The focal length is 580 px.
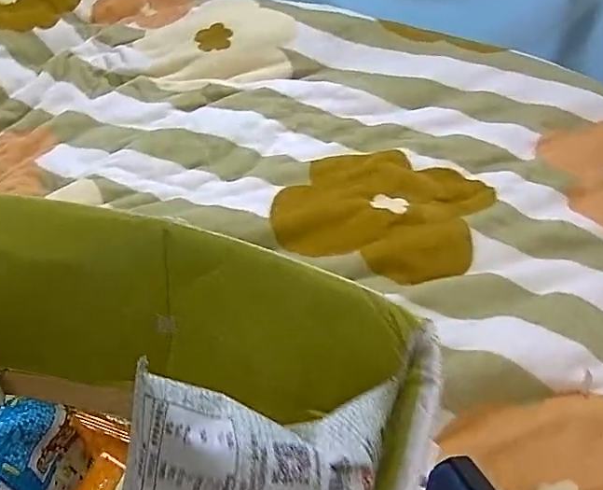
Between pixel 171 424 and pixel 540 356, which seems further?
pixel 540 356

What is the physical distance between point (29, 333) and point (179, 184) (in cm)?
46.9

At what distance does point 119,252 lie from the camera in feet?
0.88

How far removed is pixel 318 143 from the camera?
82.2 centimetres

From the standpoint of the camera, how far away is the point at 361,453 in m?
0.19

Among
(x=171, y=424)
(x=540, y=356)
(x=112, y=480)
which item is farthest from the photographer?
(x=540, y=356)

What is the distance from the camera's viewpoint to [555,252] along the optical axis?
70.4 cm

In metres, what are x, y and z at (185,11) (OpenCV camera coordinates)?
(-0.207, -0.456, 1.032)

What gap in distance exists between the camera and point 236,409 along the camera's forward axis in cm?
17.7

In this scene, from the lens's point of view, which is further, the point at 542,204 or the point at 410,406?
the point at 542,204

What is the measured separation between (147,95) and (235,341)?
71.0cm

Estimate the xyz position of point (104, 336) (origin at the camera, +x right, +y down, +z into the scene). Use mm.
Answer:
(-105, 49, 292)

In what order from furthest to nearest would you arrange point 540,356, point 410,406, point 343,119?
point 343,119, point 540,356, point 410,406

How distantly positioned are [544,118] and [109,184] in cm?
70.1

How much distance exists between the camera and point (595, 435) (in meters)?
0.54

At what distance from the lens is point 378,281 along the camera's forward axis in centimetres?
64.7

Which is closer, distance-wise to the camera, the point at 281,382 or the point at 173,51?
the point at 281,382

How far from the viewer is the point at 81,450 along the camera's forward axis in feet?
0.84

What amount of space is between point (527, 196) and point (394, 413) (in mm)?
641

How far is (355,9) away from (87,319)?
4.103 ft

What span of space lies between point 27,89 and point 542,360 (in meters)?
0.86

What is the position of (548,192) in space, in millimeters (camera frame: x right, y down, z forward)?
(362, -80, 777)

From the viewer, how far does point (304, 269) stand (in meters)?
0.25
